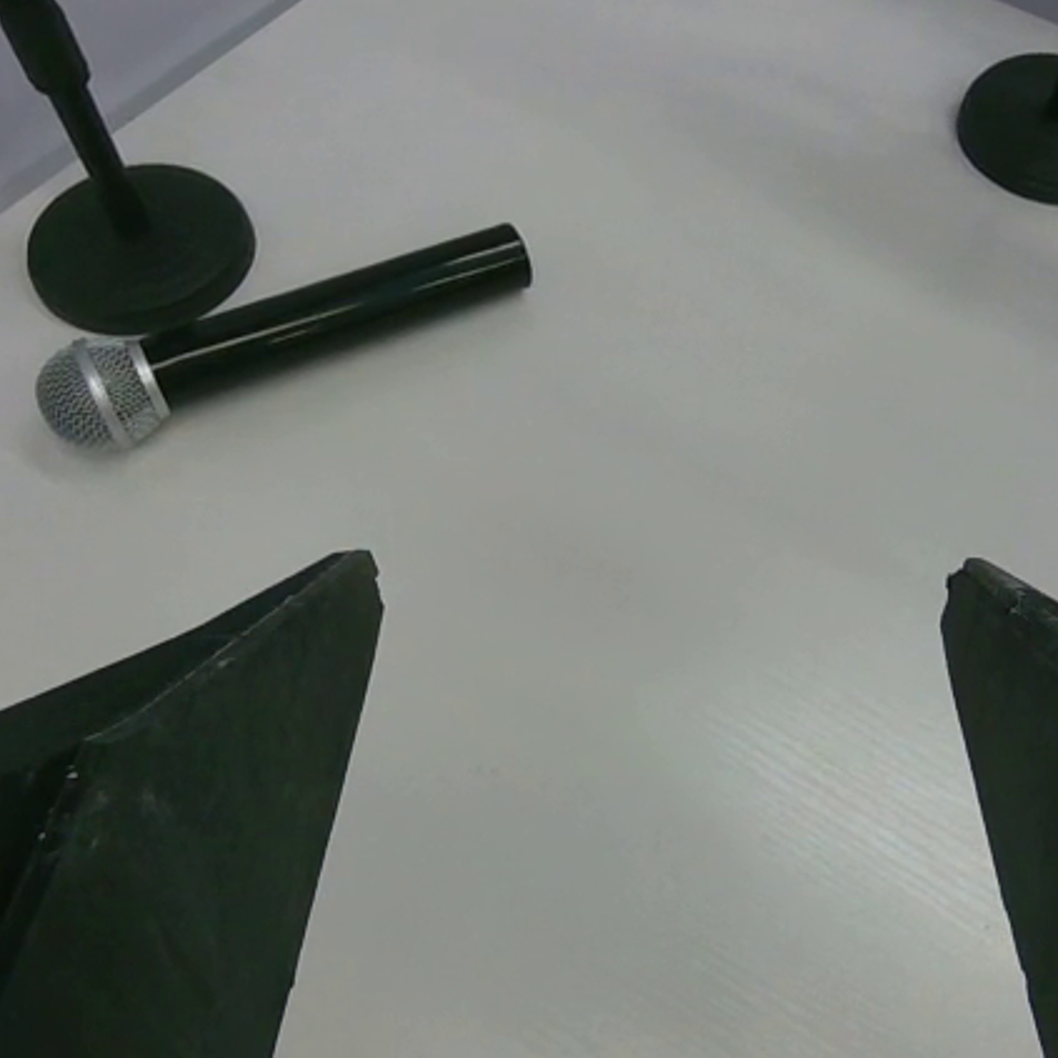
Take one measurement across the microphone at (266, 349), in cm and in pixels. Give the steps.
Actual span ≈ 23.1 cm
Opposite edges: (40, 412), (532, 277)
Apparent span = sqrt((532 - 40)^2 + (412 - 277)^2) = 510 px
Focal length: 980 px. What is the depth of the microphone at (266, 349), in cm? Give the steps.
Distance from the camera = focal length * actual span / apparent span = 980 * 23.1 / 510 = 44.4 cm
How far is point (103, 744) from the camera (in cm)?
7.9
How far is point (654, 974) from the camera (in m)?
0.35
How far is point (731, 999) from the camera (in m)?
0.35
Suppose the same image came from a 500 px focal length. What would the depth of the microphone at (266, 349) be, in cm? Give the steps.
Distance from the camera = focal length * actual span / apparent span = 500 * 23.1 / 510 = 22.6 cm
